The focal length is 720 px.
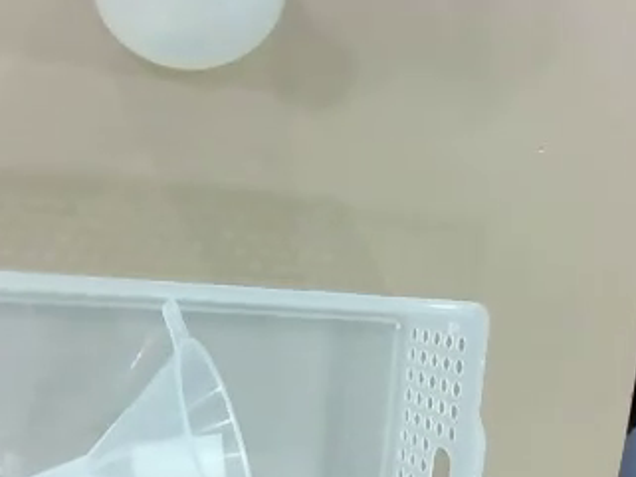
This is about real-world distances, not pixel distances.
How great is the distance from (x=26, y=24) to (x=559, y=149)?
336 mm

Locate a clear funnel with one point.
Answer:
(173, 436)

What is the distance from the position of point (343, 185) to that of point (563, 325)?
17.8 centimetres

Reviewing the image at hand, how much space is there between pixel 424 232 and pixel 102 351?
198 mm

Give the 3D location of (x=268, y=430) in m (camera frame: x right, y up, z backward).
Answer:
(-0.028, -0.107, -0.391)

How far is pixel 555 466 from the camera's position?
1.489 ft

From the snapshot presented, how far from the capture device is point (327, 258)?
406 mm

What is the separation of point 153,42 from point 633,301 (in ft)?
1.185

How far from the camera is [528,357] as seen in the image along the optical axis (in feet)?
1.467

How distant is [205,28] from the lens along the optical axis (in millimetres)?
339

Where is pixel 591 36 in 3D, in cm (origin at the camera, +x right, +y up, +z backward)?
(19.1, 14.7, -47.2)

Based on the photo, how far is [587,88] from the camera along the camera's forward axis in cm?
46.8

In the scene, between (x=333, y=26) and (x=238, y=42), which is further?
(x=333, y=26)

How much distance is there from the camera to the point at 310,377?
0.400 m

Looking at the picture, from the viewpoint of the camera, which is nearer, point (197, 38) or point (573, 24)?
point (197, 38)

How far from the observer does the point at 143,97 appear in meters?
0.375

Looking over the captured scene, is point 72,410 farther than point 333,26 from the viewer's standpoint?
No

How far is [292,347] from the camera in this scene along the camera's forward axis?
1.303 ft
